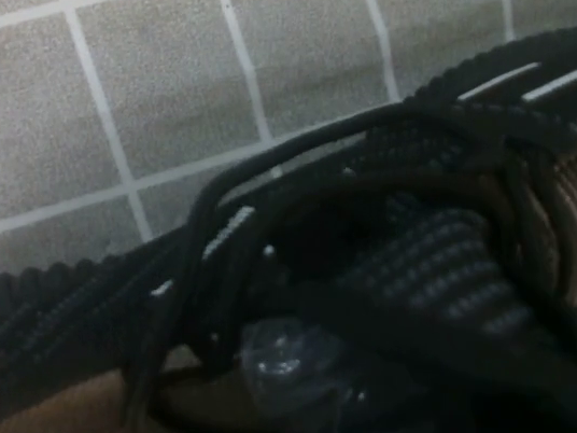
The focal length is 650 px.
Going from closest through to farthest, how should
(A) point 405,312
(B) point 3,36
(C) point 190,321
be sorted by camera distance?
1. (A) point 405,312
2. (C) point 190,321
3. (B) point 3,36

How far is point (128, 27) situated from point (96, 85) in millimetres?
17

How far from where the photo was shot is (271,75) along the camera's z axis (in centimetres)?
17.3

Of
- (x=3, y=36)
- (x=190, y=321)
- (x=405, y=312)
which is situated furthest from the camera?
(x=3, y=36)

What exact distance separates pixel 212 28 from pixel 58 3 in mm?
38

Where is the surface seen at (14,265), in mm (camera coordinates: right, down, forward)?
(-68, 12, 158)

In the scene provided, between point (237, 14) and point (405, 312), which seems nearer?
point (405, 312)

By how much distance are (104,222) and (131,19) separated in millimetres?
51

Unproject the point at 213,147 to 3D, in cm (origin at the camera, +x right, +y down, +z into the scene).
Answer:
(-2.0, -1.8, 17.0)

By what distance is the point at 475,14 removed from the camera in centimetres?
18.9

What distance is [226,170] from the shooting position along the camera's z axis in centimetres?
17.1

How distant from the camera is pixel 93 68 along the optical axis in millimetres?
160

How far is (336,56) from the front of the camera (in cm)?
17.8

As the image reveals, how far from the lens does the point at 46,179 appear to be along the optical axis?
6.26 inches

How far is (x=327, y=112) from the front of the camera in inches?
7.02

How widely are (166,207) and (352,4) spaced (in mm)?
74

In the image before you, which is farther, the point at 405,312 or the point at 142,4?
the point at 142,4

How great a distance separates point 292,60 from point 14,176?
77mm

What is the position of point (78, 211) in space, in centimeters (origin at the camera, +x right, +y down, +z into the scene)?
(-5.3, -0.1, 16.1)

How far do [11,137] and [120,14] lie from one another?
0.133 feet

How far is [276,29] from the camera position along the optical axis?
0.567 ft

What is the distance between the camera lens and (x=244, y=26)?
0.170m
